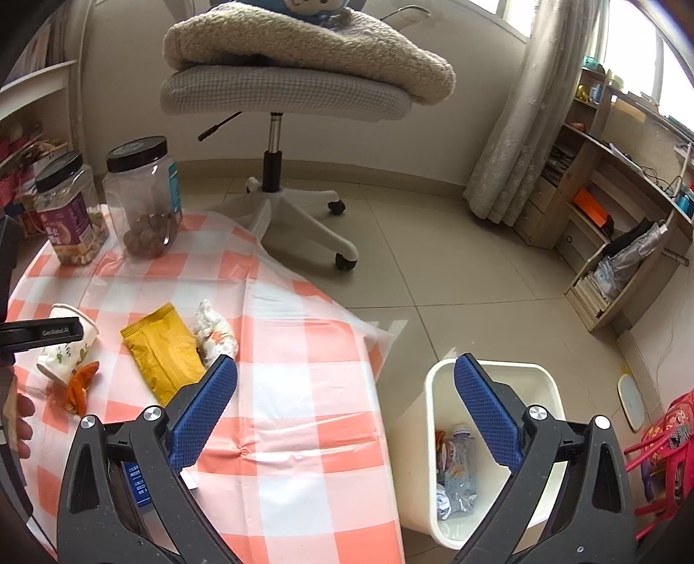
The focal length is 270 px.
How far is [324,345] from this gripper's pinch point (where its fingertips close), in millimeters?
156

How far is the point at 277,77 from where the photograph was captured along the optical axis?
29.4 cm

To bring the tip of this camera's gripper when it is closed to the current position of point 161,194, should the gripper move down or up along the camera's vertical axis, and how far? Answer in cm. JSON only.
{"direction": "up", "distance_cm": 15.5}

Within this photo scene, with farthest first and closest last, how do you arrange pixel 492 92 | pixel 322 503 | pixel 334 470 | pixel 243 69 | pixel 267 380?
pixel 492 92 → pixel 243 69 → pixel 267 380 → pixel 334 470 → pixel 322 503

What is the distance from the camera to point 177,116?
796 millimetres

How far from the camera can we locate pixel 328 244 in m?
0.711

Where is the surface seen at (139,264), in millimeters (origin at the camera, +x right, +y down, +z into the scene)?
(-296, -28, 295)

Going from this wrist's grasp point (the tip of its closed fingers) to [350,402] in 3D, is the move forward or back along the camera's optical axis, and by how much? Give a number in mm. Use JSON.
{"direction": "forward", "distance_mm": 111}

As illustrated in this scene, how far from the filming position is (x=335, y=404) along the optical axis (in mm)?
235

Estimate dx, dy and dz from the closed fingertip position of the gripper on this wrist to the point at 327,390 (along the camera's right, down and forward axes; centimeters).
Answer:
(-2.0, 6.6, 11.5)

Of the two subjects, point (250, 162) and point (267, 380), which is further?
point (250, 162)

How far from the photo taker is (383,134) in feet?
3.564

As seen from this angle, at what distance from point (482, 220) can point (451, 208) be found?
0.627 ft

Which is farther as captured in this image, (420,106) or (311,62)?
(420,106)

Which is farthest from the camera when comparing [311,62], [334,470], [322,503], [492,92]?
[492,92]

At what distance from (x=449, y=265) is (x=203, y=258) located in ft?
2.619

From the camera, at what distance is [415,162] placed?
3.976ft

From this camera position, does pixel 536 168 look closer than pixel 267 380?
No

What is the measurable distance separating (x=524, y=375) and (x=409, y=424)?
18.2 centimetres

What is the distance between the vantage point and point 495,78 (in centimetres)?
88.1

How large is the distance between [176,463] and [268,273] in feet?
0.998

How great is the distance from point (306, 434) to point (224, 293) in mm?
187

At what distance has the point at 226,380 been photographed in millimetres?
96

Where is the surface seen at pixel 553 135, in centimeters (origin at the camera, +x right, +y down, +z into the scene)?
(99.0, -71.1, 84.2)

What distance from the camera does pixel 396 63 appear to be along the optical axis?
1.104 feet

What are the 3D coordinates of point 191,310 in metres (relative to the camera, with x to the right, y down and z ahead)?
(-0.179, 0.031, 0.270)

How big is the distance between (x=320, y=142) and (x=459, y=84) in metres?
0.734
